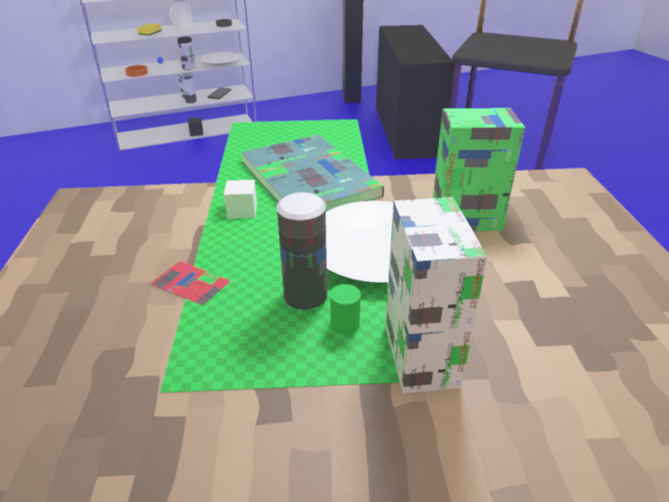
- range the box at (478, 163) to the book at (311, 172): 28.4 centimeters
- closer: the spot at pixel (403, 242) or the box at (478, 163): the spot at pixel (403, 242)
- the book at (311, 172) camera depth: 87.8 centimeters
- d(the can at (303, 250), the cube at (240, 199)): 24.1 centimeters
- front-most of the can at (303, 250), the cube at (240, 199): the can
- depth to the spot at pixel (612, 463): 47.4 centimeters
